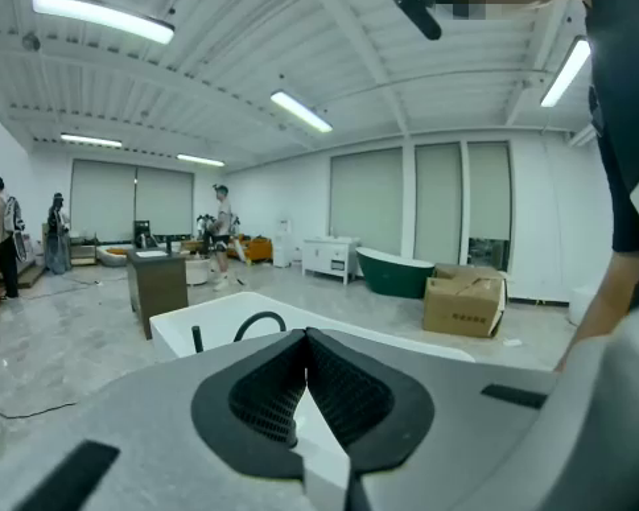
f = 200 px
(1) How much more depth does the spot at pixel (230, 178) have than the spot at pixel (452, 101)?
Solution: 3.43 meters
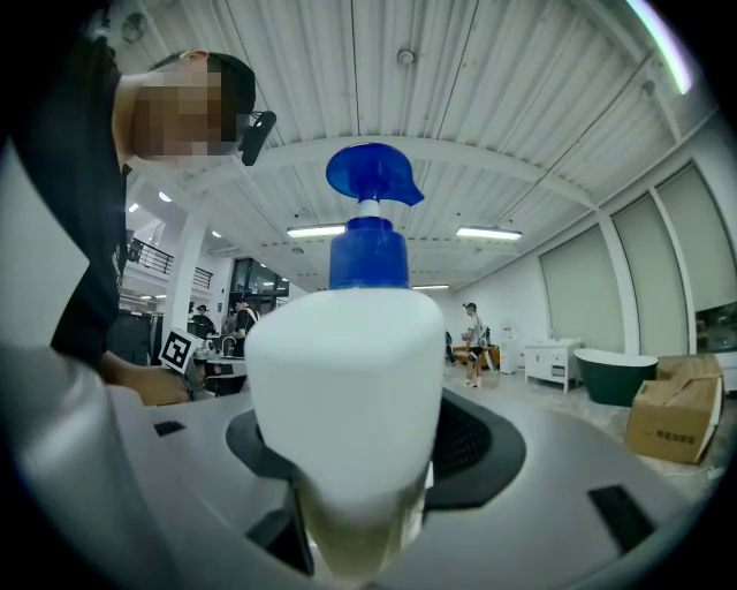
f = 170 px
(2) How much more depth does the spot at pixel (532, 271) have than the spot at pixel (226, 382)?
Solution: 2.67 meters
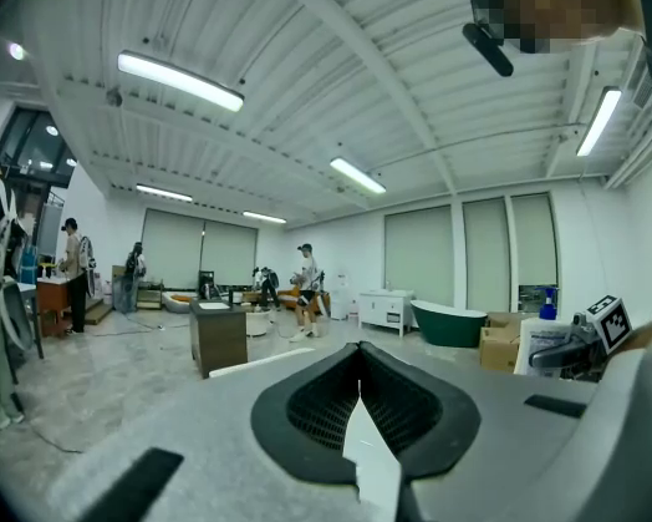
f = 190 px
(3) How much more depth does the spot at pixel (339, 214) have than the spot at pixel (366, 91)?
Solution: 3.45 meters
